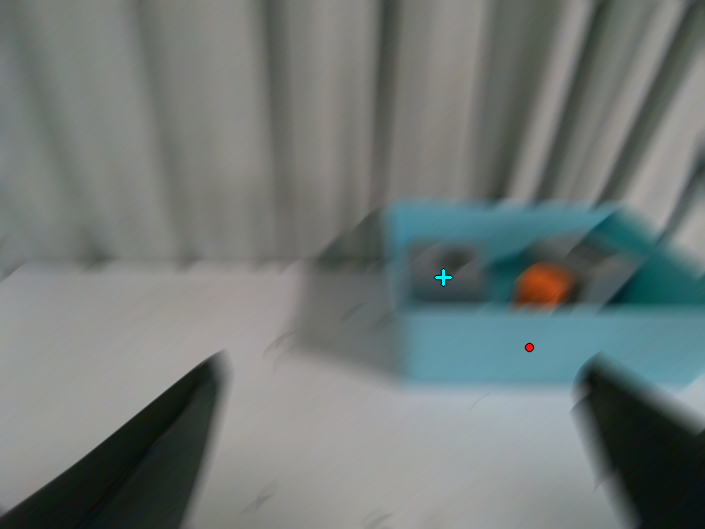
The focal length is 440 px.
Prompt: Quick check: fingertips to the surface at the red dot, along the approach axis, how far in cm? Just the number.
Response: 23.8

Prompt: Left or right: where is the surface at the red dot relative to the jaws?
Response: right

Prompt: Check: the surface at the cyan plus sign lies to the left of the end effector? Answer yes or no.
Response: no

